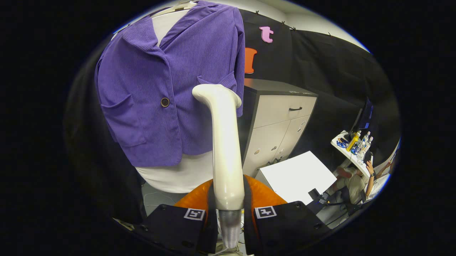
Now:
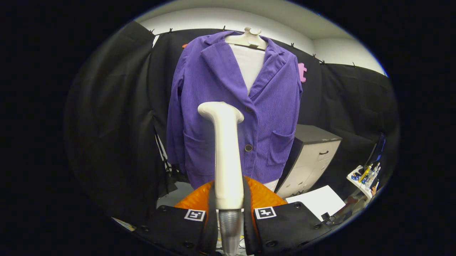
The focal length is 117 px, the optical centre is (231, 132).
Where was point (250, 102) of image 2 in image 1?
[158, 50]
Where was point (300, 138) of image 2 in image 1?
[254, 87]
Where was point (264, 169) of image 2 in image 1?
[199, 129]
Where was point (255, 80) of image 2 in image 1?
[169, 30]
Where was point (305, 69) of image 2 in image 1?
[271, 32]
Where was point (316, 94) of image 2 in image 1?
[286, 53]
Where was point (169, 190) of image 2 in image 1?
hidden
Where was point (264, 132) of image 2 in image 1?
[184, 79]
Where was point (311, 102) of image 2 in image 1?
[280, 61]
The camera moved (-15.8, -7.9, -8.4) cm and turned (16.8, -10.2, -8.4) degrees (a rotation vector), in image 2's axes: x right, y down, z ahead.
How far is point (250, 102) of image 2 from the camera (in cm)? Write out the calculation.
Match in image 1: (158, 50)
Lens distortion: too large to triangulate
Depth ≈ 32.0 cm
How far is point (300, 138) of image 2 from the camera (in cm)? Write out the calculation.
Match in image 1: (254, 87)
Lens distortion: too large to triangulate
Depth ≈ 47.9 cm
